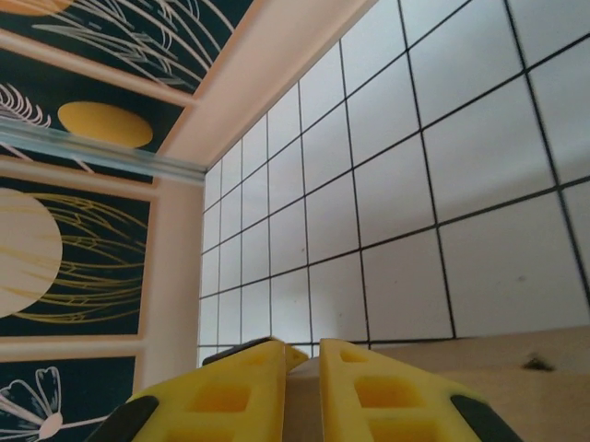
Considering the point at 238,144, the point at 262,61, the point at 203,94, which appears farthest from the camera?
the point at 238,144

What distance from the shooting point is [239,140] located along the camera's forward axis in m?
0.749

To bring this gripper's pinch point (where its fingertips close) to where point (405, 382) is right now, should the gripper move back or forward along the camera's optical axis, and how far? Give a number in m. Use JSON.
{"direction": "back", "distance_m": 0.024}

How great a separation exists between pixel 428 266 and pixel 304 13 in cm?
38.9

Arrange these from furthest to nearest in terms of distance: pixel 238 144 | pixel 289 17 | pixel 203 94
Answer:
pixel 238 144 → pixel 203 94 → pixel 289 17

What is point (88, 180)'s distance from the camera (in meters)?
0.806

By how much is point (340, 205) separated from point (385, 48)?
191 mm

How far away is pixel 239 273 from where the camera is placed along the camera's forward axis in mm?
660

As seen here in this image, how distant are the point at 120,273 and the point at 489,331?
736 millimetres

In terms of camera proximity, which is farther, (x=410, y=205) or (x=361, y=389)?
(x=410, y=205)

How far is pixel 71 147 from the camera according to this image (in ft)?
2.593

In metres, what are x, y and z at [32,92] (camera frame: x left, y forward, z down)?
(0.473, 0.650, -0.239)

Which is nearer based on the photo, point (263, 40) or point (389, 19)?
point (389, 19)

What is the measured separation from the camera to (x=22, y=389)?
0.648m

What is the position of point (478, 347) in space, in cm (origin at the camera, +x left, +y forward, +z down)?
(-14.4, 28.2, 9.6)

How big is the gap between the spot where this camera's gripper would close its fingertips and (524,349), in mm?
236

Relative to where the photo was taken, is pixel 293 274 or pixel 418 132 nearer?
pixel 418 132

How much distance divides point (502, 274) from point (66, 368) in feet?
2.507

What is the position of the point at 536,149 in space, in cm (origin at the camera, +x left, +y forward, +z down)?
(-18.1, 27.0, -5.6)

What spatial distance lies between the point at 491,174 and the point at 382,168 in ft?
0.408

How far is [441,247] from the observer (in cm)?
32.6

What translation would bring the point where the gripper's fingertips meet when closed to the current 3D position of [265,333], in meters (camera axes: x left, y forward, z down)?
(0.046, 0.461, 0.132)

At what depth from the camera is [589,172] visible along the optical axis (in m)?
0.240

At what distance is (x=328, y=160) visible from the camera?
48.4 cm

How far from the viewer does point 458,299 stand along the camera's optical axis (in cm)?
30.5

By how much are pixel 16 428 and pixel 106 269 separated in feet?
1.014

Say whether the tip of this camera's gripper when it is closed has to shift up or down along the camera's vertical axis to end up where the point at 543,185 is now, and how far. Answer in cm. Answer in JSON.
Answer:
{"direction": "up", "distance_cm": 6.3}
